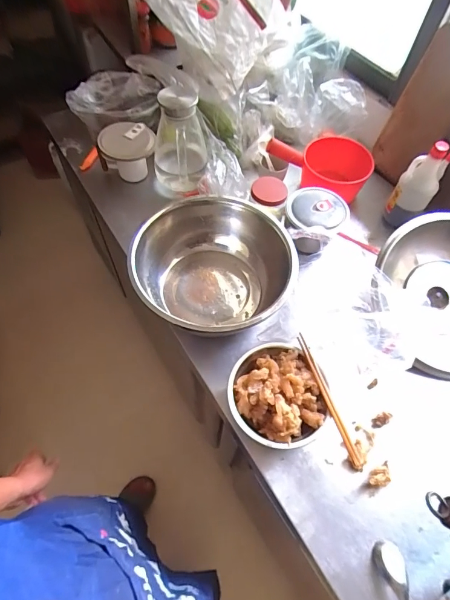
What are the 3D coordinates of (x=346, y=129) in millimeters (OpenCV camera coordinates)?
(332, -466, 990)

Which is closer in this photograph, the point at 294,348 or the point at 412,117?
the point at 294,348

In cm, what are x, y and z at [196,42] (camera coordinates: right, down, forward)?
(-7.0, -64.4, 90.6)

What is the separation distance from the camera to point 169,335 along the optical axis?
1.47m

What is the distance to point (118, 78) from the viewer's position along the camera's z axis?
1.04 meters

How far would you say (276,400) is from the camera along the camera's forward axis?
61.5 cm

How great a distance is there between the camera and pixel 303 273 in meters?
0.84

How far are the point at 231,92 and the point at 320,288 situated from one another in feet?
1.93

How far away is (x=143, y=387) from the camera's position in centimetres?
151.6

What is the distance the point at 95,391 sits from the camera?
152.5 cm

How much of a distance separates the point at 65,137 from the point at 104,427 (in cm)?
109.8

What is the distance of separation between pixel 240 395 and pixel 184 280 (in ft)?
1.02

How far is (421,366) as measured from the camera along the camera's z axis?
71.6 centimetres

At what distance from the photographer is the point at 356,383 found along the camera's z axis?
2.455 ft

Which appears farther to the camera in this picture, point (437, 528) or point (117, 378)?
point (117, 378)

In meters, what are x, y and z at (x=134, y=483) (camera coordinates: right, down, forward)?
(-0.330, 0.670, 1.324)

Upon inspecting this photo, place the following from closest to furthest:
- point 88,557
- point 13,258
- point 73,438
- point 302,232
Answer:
1. point 88,557
2. point 302,232
3. point 73,438
4. point 13,258

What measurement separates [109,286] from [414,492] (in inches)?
50.98

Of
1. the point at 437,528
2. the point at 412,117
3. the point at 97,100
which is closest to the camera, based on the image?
the point at 437,528

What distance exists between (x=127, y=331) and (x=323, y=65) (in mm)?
1178

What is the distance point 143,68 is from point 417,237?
86.2 cm

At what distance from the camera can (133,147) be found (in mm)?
924

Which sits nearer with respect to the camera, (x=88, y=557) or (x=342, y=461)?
(x=88, y=557)
